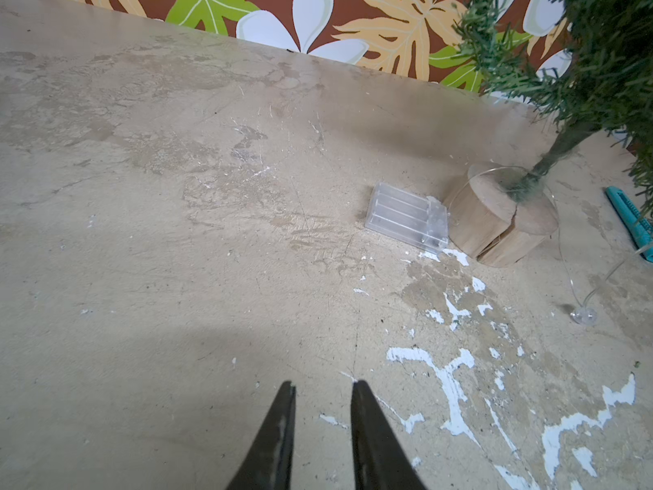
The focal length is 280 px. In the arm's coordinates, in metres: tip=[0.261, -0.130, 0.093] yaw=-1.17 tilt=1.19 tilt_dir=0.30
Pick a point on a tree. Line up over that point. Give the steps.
Tree: at (639, 79)
Going straight down, the gripper lands at: (289, 435)
Error right in the picture: about 0.164 m
Error up in the picture: about 0.143 m
Picture right, in the arm's axes = (cos(yaw), sin(yaw)) = (cos(-1.17), sin(-1.17)) = (0.390, -0.921)
Picture up, in the arm's axes = (-sin(yaw), cos(yaw)) = (0.921, 0.390)
Move = error right * picture right + error up * picture up = 0.164 * (0.390, -0.921) + 0.143 * (0.921, 0.390) = (0.196, -0.095) m
Target = tip + move = (0.261, -0.130) + (0.196, -0.095) = (0.457, -0.225) m
Distance to move = sqrt(0.196^2 + (-0.095)^2) = 0.218 m
Already lined up (within 0.02 m)? 0.218 >= 0.02, so no
